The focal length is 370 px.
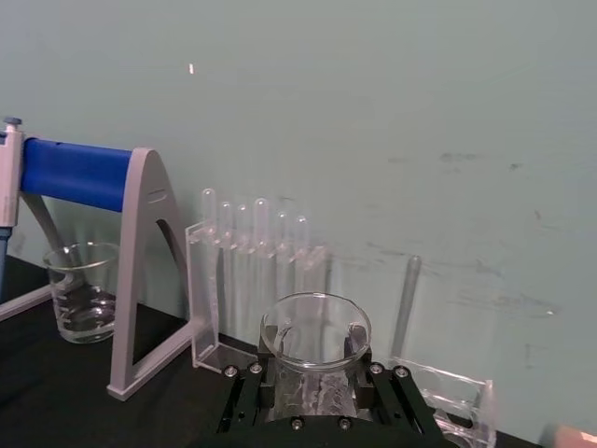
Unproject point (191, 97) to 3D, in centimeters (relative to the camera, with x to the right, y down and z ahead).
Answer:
(-12.6, -15.3, 44.1)

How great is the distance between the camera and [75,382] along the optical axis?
42.7 centimetres

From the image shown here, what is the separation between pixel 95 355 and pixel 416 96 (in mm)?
487

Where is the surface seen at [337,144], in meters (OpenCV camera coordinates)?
(0.042, -0.082, 0.377)

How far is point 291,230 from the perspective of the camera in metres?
0.373

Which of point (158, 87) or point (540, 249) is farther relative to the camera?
point (158, 87)

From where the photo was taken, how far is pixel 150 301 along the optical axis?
586mm

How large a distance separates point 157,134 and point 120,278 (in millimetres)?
197

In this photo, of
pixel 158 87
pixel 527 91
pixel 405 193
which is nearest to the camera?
pixel 527 91

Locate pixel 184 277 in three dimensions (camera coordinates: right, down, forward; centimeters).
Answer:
(-14.9, 7.1, 48.7)

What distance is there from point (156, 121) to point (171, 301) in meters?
0.268

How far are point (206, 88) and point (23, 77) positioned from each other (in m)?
0.361

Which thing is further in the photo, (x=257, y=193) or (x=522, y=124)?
(x=257, y=193)

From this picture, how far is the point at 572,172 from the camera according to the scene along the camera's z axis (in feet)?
0.972

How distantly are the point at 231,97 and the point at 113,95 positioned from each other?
197 millimetres

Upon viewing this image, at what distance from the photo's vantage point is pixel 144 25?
0.443 meters

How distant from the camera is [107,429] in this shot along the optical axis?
0.369 m

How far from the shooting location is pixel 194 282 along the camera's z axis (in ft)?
1.402

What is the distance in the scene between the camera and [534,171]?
12.12 inches

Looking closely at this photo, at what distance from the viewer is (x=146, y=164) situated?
0.382 metres

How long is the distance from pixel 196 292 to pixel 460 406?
31.7 centimetres

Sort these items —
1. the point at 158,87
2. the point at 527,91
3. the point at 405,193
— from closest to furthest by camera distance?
the point at 527,91 → the point at 405,193 → the point at 158,87

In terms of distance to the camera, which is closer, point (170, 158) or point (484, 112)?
point (484, 112)
